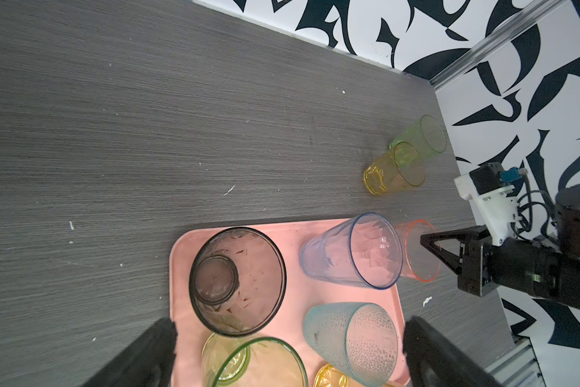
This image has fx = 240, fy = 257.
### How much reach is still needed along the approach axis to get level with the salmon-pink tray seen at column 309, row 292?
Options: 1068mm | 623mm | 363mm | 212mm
212mm

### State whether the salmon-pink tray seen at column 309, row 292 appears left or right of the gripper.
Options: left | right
right

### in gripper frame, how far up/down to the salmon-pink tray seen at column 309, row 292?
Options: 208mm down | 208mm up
208mm down

